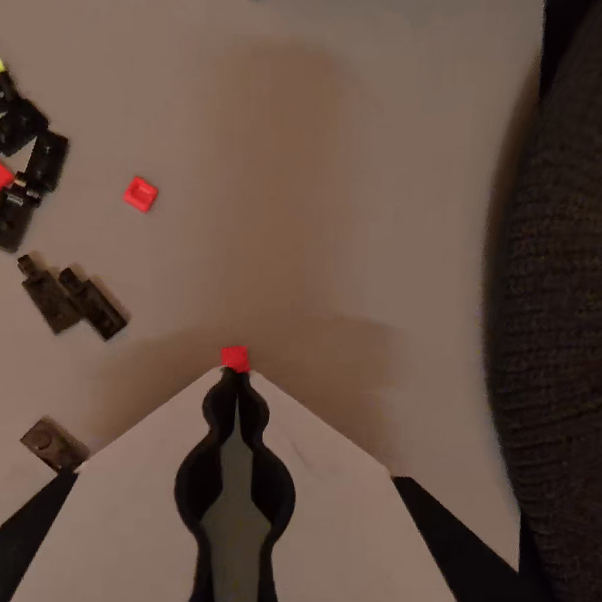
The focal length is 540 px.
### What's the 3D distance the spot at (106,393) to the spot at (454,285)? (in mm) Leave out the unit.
136

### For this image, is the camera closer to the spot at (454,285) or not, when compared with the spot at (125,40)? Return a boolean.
false

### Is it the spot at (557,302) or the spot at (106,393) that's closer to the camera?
spot at (106,393)

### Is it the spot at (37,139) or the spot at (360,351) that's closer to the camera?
spot at (37,139)

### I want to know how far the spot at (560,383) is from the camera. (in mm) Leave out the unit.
191

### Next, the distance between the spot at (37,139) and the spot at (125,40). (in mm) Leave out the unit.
47

